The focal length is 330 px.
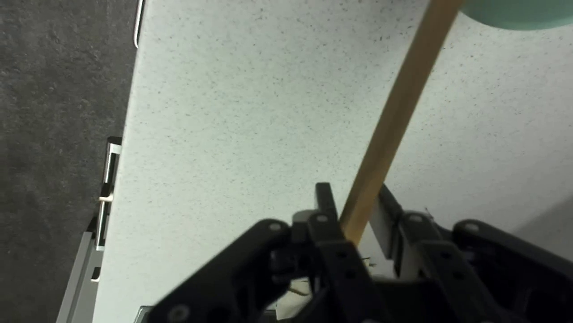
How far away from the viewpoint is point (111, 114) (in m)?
1.333

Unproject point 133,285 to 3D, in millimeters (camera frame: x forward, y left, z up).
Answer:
(511, 240, -191)

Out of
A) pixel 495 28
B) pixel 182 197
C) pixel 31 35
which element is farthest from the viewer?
pixel 31 35

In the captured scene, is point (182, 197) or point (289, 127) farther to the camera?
point (182, 197)

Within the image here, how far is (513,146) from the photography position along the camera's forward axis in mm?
383

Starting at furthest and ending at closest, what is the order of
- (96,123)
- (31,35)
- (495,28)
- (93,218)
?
(93,218) → (96,123) → (31,35) → (495,28)

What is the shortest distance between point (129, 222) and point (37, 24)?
1.035m

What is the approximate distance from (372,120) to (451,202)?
209mm

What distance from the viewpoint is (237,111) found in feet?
0.968

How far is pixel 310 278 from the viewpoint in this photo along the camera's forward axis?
123mm

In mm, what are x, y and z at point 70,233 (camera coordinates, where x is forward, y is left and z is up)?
(1818, 1202, -394)

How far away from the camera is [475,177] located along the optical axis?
41.7cm

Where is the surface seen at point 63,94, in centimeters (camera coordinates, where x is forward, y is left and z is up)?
(123.5, 84.4, 25.5)

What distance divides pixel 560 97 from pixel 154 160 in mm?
415

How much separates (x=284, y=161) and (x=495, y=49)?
0.219 meters

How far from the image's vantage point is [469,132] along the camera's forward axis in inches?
14.07

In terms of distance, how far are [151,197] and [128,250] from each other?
4.90 inches

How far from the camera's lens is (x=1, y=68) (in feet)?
3.705

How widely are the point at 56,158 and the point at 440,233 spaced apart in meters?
1.696

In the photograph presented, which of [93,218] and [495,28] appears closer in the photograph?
[495,28]

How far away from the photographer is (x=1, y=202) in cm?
156.9

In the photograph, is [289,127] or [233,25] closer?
[233,25]

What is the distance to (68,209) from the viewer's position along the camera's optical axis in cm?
167.3
